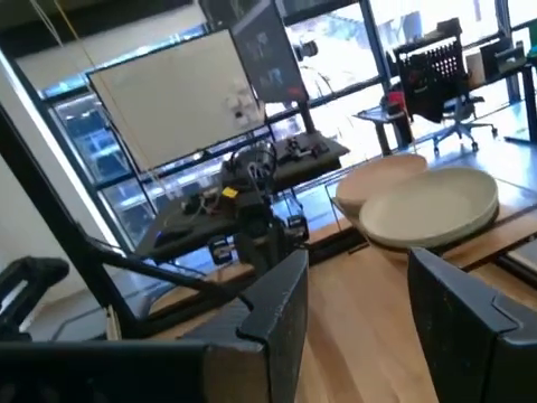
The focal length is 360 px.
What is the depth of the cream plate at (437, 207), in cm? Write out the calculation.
Real size ≈ 18.9 cm
Opposite edges: (366, 232), (496, 186)
Size in pixels = sqrt((496 - 366)^2 + (232 - 186)^2) = 138 px
Distance = focal length * real size / size in pixels = 360 * 18.9 / 138 = 49.3 cm
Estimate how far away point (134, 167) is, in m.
2.859
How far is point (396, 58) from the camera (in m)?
2.205
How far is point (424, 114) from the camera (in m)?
2.315
